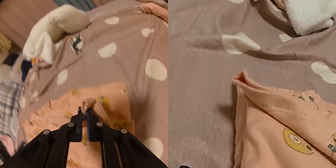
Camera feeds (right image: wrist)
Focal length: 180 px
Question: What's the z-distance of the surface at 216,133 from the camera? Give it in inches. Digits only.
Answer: 7

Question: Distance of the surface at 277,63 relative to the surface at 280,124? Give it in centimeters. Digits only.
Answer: 18

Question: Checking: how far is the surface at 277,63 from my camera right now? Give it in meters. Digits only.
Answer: 0.31

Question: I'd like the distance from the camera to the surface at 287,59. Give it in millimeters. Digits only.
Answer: 331

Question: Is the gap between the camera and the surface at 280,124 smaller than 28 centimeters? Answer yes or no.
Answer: Yes.

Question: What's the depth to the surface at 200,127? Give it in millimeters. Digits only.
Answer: 169

